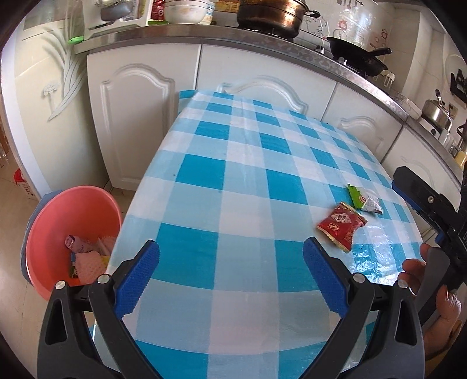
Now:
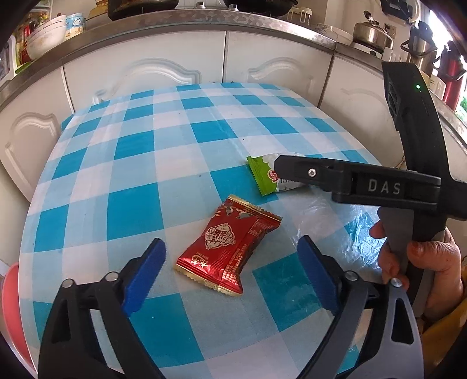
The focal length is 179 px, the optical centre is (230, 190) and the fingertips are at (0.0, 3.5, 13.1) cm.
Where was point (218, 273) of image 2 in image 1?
[343, 235]
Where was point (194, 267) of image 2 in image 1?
[330, 229]
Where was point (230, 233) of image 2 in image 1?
[348, 218]
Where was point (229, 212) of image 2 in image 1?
[344, 208]
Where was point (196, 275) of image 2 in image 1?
[330, 234]
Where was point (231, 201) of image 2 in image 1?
[342, 204]
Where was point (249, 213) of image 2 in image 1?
[353, 212]
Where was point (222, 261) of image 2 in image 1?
[346, 229]
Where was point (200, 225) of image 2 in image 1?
[327, 211]
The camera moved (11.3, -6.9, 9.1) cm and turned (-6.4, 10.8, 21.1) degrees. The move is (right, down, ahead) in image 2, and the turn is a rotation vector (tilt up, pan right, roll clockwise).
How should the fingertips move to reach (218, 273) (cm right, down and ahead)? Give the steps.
Match in image 1: (343, 235)
Lens distortion: noticeable, but triangulation still works here
With the camera's turn undone = (343, 235) rotated by (6.4, -10.8, -21.1) degrees = (304, 178)
Parallax in y = 178 − 273 = -95 px
Pixels from centre = 178 − 190 = -12 px
Depth = (focal length × move down − pixels from centre × move ahead) ÷ parallax = (179 × (-6.9) − (-12) × 9.1) ÷ (-95) = (-1235.1 − (-109.2)) ÷ (-95) = -1125.9 ÷ (-95) = 11.9 cm
Right of the camera ≈ -0.9 cm
Down from the camera ≈ 5.9 cm
From the fingertips = (right, down, depth) − fingertips = (-0.9, 5.9, 11.9) − (0.0, 3.5, 13.1) = (-0.9, 2.4, -1.2) cm
Between the fingers? no
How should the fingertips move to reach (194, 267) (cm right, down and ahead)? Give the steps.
Match in image 1: (330, 229)
Lens distortion: too large to triangulate
Depth by eye ≈ 11.8 cm
Right of the camera ≈ -2.6 cm
Down from the camera ≈ 5.5 cm
From the fingertips = (right, down, depth) − fingertips = (-2.6, 5.5, 11.8) − (0.0, 3.5, 13.1) = (-2.6, 2.0, -1.3) cm
Between the fingers? maybe
